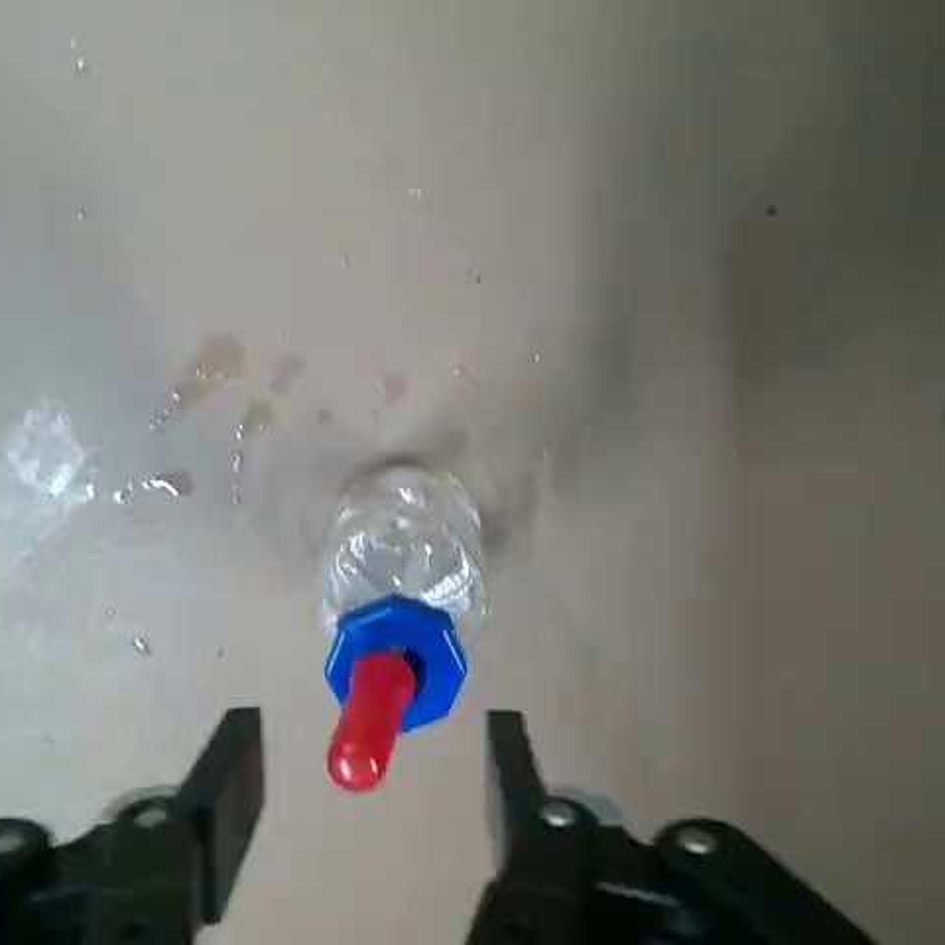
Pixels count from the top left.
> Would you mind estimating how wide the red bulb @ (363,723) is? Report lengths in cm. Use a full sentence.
In reality, the red bulb @ (363,723) is 1.4 centimetres wide.
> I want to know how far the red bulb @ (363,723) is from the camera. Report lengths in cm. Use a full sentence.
The z-distance from the camera to the red bulb @ (363,723) is 16.4 centimetres.
